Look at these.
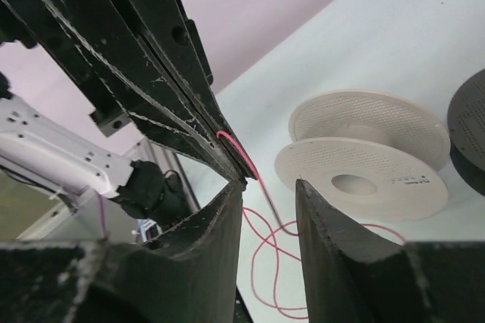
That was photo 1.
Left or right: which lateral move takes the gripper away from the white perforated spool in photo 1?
Left.

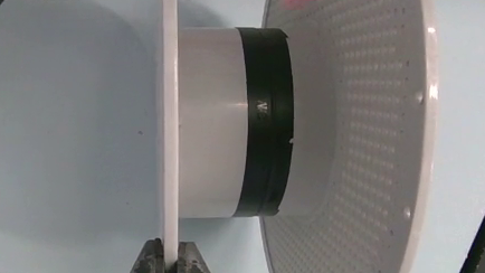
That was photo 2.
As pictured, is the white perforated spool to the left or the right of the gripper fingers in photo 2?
Right.

